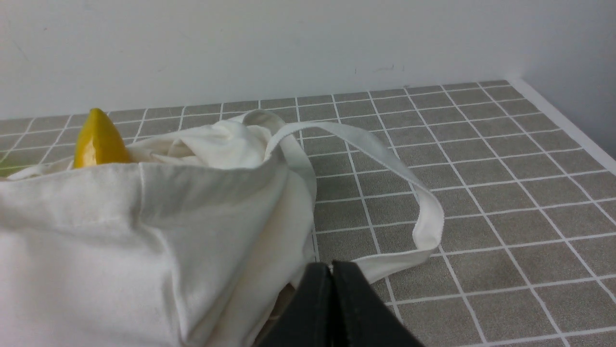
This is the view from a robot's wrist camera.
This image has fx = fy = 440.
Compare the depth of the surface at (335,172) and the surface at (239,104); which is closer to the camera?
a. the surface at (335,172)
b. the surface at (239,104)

a

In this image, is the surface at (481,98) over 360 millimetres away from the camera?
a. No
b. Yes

b

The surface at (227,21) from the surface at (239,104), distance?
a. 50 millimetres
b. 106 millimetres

b

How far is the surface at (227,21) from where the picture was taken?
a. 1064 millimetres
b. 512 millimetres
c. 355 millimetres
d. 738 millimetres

b

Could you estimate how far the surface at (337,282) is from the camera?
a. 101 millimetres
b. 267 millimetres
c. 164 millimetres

a

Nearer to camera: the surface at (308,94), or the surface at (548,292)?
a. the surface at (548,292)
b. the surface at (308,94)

a

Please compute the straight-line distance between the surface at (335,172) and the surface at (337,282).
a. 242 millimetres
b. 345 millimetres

b

